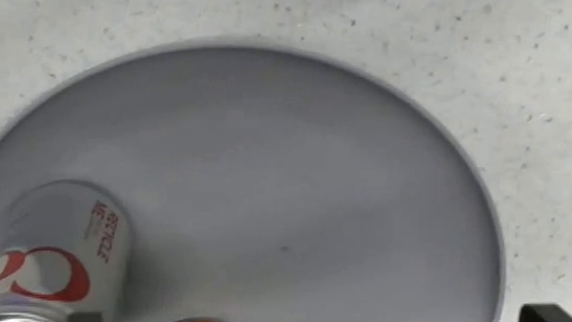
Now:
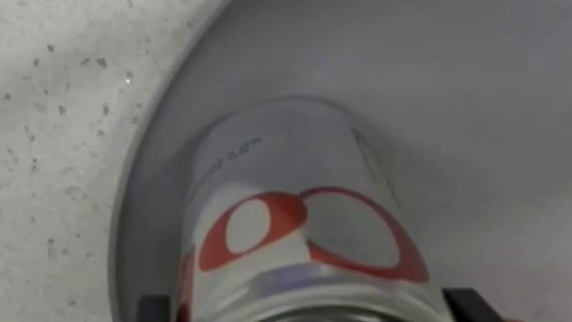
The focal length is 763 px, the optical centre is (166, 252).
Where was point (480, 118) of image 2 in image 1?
[162, 201]
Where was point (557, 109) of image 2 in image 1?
[205, 194]
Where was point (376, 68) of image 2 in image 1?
[94, 175]
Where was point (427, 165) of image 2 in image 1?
[136, 230]
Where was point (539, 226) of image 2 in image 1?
[211, 262]
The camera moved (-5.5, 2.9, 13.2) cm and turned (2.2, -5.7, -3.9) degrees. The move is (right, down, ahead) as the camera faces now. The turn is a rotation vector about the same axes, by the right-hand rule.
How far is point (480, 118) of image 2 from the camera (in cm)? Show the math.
Same point in image 1: (162, 201)
Lens distortion: small
Corrected for the turn = (162, 201) rotated by (-2.2, 5.7, 3.9) degrees = (241, 233)
Disparity in x = 241 − 480 = -239 px
Pixels from centre = 241 − 166 = 75 px
Depth = (focal length × move right − pixels from centre × move ahead) ÷ disparity = (763 × (-5.5) − 75 × 13.2) ÷ (-239) = (-4196.5 − 990) ÷ (-239) = -5186.5 ÷ (-239) = 21.7 cm
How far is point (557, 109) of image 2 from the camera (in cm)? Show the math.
Same point in image 1: (205, 194)
Lens distortion: small
Corrected for the turn = (205, 194) rotated by (-2.2, 5.7, 3.9) degrees = (284, 228)
Disparity in x = 284 − 557 = -273 px
Pixels from centre = 284 − 166 = 118 px
Depth = (focal length × move right − pixels from centre × move ahead) ÷ disparity = (763 × (-5.5) − 118 × 13.2) ÷ (-273) = (-4196.5 − 1557.6) ÷ (-273) = -5754.1 ÷ (-273) = 21.1 cm
